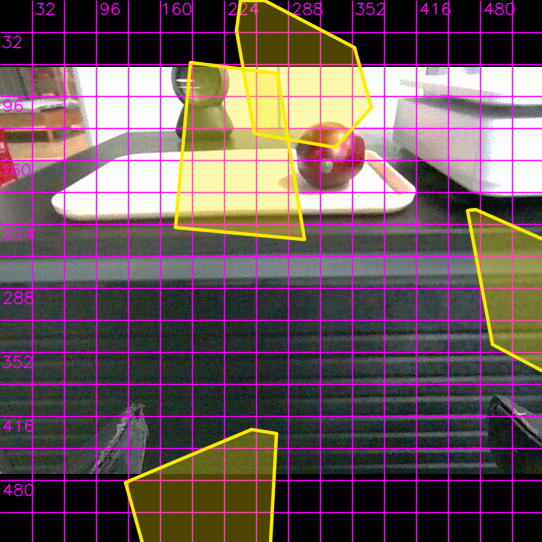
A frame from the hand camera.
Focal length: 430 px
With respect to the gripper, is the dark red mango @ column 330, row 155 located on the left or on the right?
right

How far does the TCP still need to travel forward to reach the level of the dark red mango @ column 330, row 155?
0.310 m

